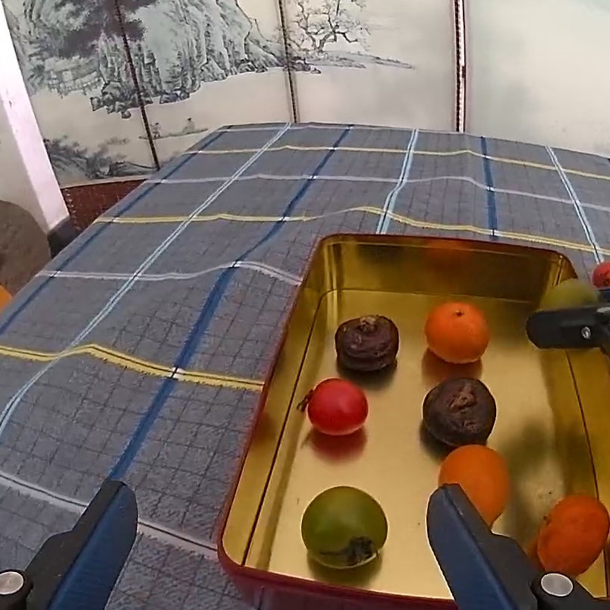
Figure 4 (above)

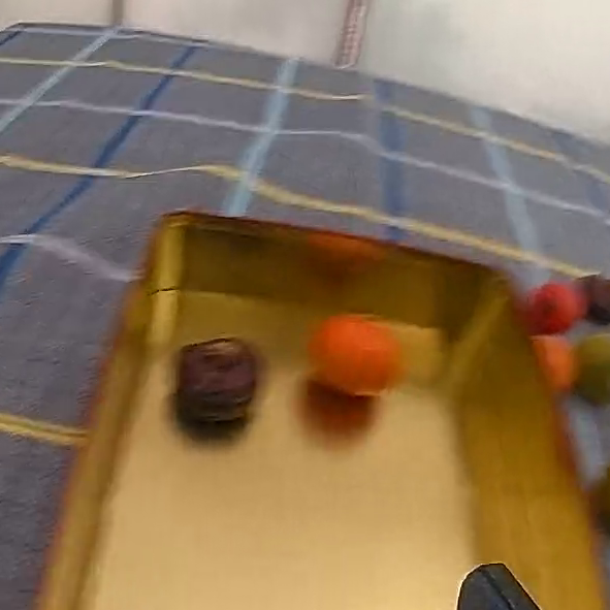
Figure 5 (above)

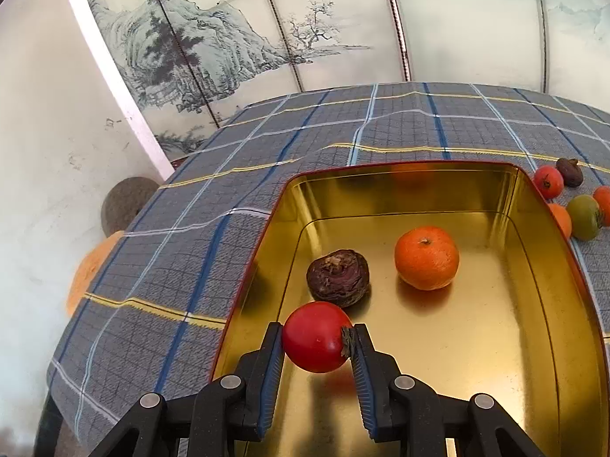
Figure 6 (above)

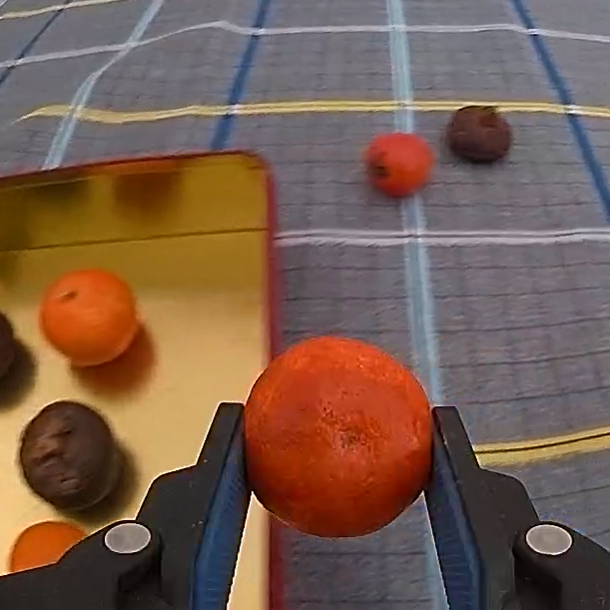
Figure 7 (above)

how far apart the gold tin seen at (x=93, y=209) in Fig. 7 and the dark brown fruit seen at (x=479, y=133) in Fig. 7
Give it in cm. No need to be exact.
The vector from the gold tin seen at (x=93, y=209) in Fig. 7 to the dark brown fruit seen at (x=479, y=133) in Fig. 7 has a length of 20 cm.

